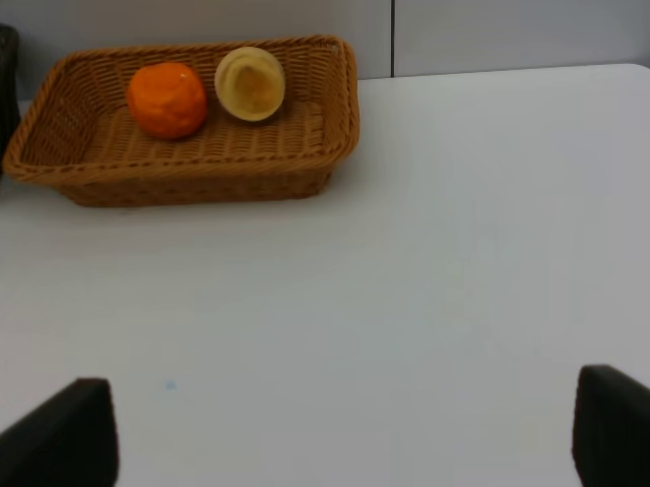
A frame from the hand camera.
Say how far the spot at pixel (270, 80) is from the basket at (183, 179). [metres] 0.136 metres
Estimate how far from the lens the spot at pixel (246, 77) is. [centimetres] 55.8 centimetres
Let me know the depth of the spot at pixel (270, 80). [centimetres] 56.2 centimetres
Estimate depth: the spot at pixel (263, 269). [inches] 19.1 inches
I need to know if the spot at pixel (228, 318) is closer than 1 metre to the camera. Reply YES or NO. YES
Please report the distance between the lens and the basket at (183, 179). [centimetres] 49.3 centimetres
